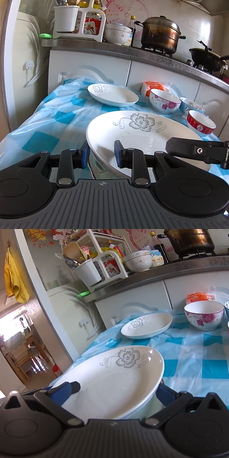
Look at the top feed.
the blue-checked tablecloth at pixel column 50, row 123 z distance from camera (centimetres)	23.3
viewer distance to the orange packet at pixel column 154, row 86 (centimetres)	49.5
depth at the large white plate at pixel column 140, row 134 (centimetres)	22.0
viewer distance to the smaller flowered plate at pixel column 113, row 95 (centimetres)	45.4
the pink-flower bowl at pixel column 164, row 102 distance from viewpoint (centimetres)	38.1
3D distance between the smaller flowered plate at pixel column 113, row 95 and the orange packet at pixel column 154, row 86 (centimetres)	17.3
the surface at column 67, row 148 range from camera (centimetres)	19.7
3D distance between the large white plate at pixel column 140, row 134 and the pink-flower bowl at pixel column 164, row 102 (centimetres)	20.9
